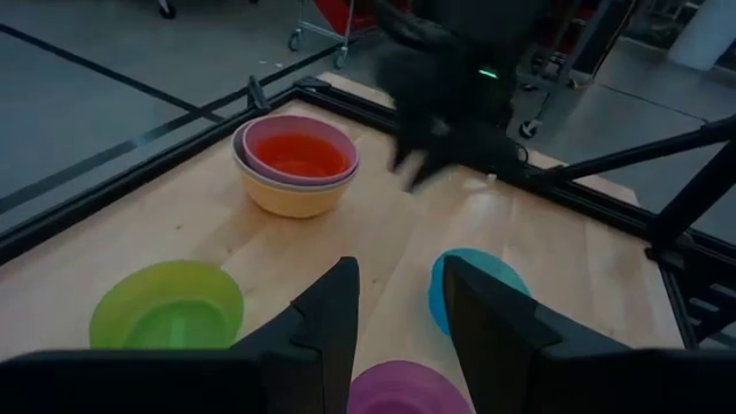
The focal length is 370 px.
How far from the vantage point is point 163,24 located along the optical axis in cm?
276.1

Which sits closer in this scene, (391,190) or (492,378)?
(492,378)

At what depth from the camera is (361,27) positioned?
2871 millimetres

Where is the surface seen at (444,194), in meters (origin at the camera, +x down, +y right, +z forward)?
(-0.026, 0.121, 0.613)

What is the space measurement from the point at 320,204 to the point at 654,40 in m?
5.638

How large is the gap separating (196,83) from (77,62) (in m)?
0.656

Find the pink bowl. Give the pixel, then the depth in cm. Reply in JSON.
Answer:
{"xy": [255, 130], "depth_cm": 49.2}

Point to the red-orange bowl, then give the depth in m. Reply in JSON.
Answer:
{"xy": [297, 153], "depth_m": 0.544}

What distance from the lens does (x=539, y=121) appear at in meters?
2.717

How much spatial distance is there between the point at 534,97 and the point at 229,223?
10.820ft

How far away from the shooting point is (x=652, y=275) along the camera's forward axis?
574 mm

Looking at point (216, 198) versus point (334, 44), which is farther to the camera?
point (334, 44)

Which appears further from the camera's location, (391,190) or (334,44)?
(334,44)

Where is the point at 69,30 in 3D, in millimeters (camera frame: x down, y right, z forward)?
(-1169, -1949, 2388)

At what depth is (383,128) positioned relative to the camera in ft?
2.406

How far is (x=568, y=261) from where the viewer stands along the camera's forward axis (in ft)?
1.813

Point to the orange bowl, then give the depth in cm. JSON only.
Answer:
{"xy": [294, 199], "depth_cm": 46.0}

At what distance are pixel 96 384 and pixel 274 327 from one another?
32 mm

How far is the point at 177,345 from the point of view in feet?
1.104

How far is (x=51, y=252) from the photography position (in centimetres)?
37.9
